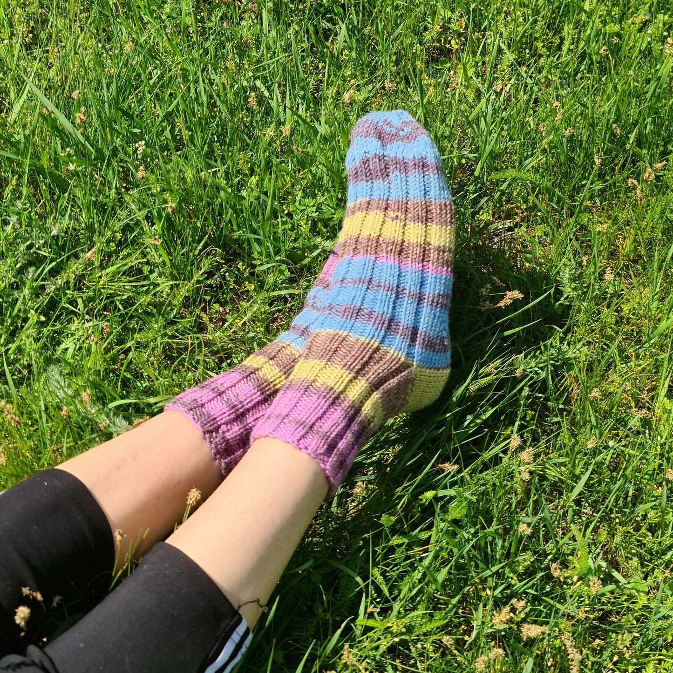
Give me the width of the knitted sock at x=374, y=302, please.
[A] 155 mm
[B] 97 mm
B
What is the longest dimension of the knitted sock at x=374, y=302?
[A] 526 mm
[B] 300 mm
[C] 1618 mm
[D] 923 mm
B
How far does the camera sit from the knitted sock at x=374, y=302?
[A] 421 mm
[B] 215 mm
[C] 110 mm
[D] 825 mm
D
